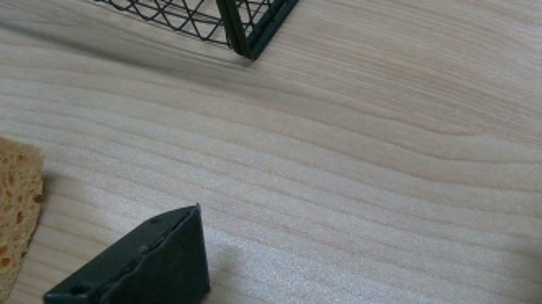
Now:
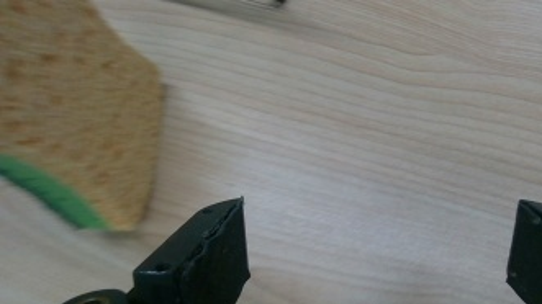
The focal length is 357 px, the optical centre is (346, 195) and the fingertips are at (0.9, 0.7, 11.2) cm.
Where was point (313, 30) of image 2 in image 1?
[294, 96]
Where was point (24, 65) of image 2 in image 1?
out of view
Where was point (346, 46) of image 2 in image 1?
[341, 120]
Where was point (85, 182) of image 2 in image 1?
out of view
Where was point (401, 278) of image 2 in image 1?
out of view
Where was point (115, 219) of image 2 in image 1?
out of view
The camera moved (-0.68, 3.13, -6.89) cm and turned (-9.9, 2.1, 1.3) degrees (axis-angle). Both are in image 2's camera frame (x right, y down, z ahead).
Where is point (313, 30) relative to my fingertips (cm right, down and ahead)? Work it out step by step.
Same point in image 1: (294, 96)
Lens distortion: small
Without the rotation = (294, 96) rotated by (9.9, -2.1, -1.3) degrees = (273, 26)
Disparity in x = 273 - 313 = -40 px
Pixels from centre = 273 - 346 = -73 px
Depth = (focal length × move right - pixels from centre × move ahead) / disparity = (357 × (-0.68) - (-73) × (-6.89)) / (-40) = (-242.76 - 502.97) / (-40) = -745.73 / (-40) = 18.6 cm
Right of the camera = (x - centre x) × depth / focal length = (313 - 346) × 18.6 / 357 = -1.7 cm
Down from the camera = (y - centre y) × depth / focal length = (30 - 195) × 18.6 / 357 = -8.6 cm
From the fingertips = (right, down, depth) - fingertips = (-1.7, -8.6, 18.6) - (0.9, 0.7, 11.2) = (-2.6, -9.3, 7.4) cm
Between the fingers? no
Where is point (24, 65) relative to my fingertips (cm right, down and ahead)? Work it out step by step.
Same point in image 1: out of view, so can't triangulate
Depth by eye ≈ 9.9 cm
Right of the camera = (x - centre x) × depth / focal length = (24 - 346) × 9.9 / 357 = -8.9 cm
Down from the camera = (y - centre y) × depth / focal length = (65 - 195) × 9.9 / 357 = -3.6 cm
From the fingertips = (right, down, depth) - fingertips = (-8.9, -3.6, 9.9) - (0.9, 0.7, 11.2) = (-9.8, -4.3, -1.3) cm
Between the fingers? no
